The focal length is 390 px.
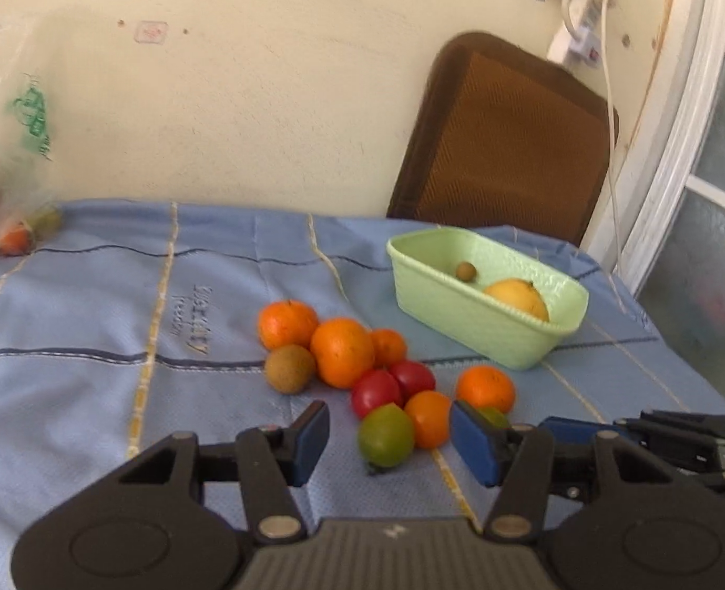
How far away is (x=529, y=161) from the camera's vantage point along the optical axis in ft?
1.66

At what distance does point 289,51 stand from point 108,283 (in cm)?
29.8

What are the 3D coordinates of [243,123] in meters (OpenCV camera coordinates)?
(-0.135, -0.191, 0.395)

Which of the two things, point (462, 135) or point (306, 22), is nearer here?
point (306, 22)

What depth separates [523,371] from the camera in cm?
29.5

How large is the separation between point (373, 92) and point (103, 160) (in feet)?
1.05

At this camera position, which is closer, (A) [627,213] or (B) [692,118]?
(B) [692,118]

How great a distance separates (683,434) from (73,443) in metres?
0.31

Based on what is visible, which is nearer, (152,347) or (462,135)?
(152,347)

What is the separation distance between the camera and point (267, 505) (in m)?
0.07

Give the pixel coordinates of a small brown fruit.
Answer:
[466, 271]

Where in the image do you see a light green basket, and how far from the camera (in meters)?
(470, 315), 0.292 meters

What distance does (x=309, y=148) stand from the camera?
0.43m

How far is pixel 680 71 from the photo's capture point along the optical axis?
45.0cm

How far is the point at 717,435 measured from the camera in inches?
5.23

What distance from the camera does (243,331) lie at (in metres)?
0.26

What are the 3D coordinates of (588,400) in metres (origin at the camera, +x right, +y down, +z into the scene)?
(0.186, 0.086, 0.277)

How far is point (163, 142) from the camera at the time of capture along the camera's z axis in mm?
373

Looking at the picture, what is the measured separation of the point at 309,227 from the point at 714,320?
639mm

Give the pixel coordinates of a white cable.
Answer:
[611, 130]
